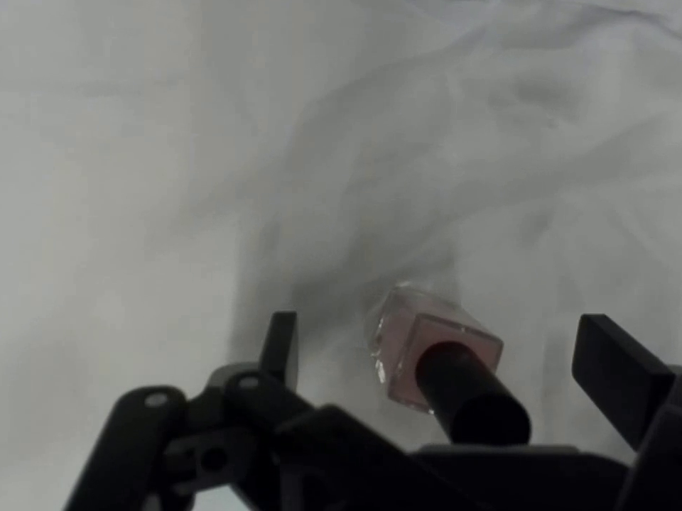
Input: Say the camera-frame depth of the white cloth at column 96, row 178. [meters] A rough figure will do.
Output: around 0.17m
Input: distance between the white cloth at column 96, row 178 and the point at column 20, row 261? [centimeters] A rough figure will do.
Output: around 4cm
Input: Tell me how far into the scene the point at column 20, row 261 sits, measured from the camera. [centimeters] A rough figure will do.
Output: around 18cm
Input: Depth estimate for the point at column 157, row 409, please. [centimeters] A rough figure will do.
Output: around 10cm
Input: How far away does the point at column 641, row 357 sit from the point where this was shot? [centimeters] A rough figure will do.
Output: around 13cm
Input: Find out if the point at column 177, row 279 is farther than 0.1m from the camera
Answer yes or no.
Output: yes
